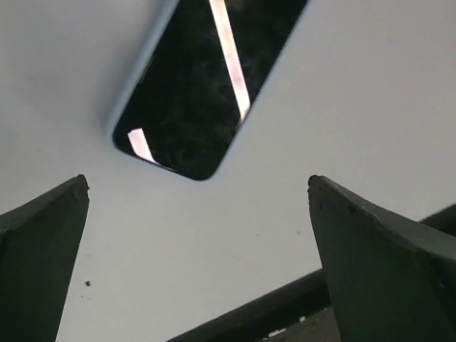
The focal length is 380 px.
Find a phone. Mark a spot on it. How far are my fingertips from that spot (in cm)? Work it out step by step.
Where the fingertips would meet: pixel (196, 184), depth ≈ 14.9 cm
Phone: pixel (217, 50), depth ≈ 21.4 cm
Ahead = object depth − fingertip depth = 21.4 − 14.9 = 6.5 cm
Right of the fingertips ≈ 1.1 cm
Down from the fingertips ≈ -6.8 cm
Straight-line distance = √(ahead² + right² + down²) = √(6.5² + 1.1² + (-6.8)²) = 9.5 cm
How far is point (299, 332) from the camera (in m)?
0.317
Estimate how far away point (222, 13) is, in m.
0.209
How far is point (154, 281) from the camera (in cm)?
26.1
